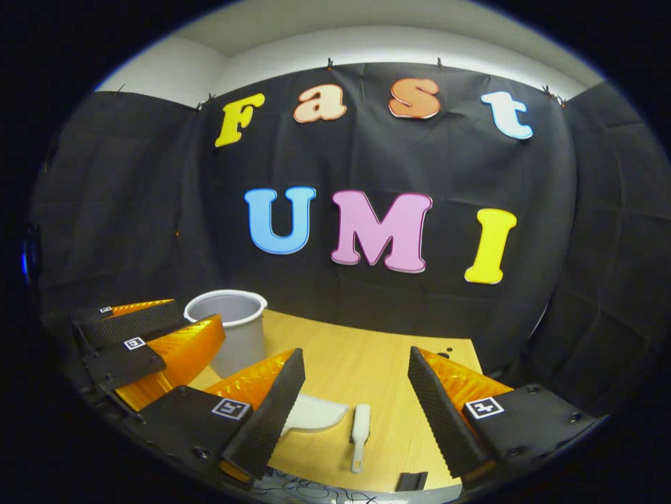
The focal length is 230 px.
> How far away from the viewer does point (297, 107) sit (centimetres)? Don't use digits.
Sixty-six centimetres
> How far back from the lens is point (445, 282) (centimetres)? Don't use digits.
Sixty-four centimetres
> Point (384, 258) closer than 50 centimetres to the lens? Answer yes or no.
No
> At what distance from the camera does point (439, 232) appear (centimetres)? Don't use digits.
Sixty-one centimetres
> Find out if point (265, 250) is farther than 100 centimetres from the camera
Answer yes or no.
No
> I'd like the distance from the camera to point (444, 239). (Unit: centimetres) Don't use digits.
Sixty-one centimetres
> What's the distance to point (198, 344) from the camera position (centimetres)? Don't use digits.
Eleven centimetres
